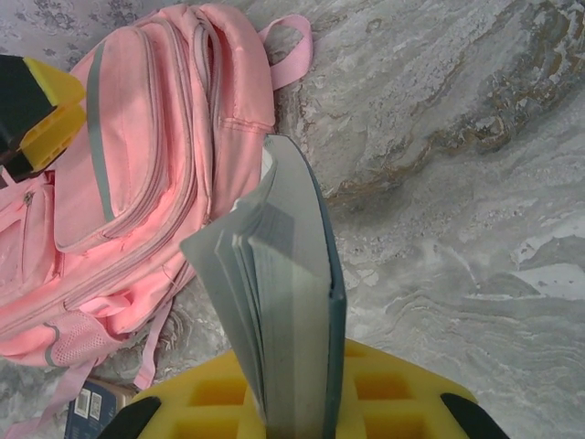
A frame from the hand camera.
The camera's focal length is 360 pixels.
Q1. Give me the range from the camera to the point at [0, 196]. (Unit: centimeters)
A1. About 42.1 centimetres.

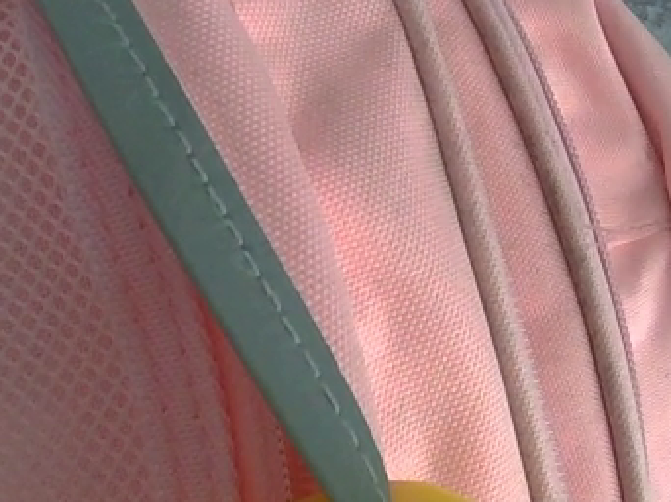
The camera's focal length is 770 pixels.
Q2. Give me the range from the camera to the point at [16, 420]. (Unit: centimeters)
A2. About 10.4 centimetres.

